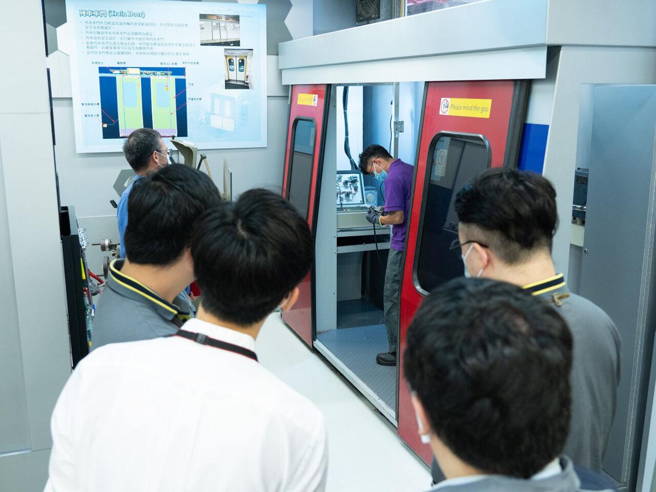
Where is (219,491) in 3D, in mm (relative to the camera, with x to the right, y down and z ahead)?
(-194, 438, 1078)

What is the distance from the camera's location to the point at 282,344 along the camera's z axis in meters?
4.98

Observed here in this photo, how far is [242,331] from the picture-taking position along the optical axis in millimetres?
1250

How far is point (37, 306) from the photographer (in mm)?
2420

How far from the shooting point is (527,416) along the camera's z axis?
0.82 m

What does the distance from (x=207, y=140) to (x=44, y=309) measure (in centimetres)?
317

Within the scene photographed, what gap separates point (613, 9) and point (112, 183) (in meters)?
4.10

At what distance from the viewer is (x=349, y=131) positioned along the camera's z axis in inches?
219

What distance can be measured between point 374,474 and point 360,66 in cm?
242

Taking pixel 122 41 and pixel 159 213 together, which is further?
pixel 122 41

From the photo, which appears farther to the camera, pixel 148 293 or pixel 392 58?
pixel 392 58

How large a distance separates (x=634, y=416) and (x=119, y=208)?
9.29 ft

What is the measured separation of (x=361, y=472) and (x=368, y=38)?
248 centimetres

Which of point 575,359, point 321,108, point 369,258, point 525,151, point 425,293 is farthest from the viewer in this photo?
point 369,258

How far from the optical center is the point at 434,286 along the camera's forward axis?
313cm

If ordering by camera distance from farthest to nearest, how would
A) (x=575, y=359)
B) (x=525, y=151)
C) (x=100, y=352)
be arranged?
(x=525, y=151), (x=575, y=359), (x=100, y=352)

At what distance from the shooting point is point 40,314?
243cm

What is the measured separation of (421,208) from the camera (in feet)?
10.3

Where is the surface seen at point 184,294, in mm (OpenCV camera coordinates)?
(-484, 165, 2037)

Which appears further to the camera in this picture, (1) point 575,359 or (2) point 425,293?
(2) point 425,293

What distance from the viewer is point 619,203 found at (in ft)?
8.89

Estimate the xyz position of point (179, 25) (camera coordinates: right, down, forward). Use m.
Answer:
(-1.26, -1.86, 5.11)

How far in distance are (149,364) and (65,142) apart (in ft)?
14.4
